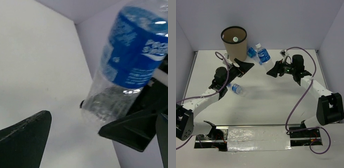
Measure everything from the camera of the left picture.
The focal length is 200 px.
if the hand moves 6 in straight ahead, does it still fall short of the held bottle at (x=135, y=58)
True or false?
false
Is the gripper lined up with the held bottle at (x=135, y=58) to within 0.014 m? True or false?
false
